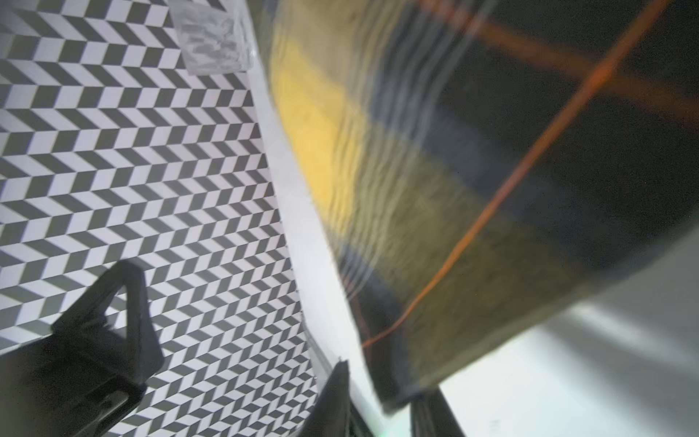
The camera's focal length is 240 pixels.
Query: Compared with point column 206, row 308, is point column 103, row 300 farther from the camera? True or false?
Result: false
Query: What is the depth value of point column 81, row 12 in m?
Result: The depth is 0.296 m.
Query: Camera distance of point column 177, row 82 in m?
Result: About 0.353 m from the camera.
Query: Has point column 243, row 297 got more than 0.79 m of space between it and the camera? True or false?
Result: false
Query: How far is point column 126, row 193 from me, looking through this camera in m?
Result: It's 0.355 m away.
Query: Looking at this photo, what's the depth of point column 105, row 35 in m?
Result: 0.309 m, roughly.
Query: need distance point column 206, row 308 to point column 243, row 297
Use m.
Result: Looks like 0.063 m.
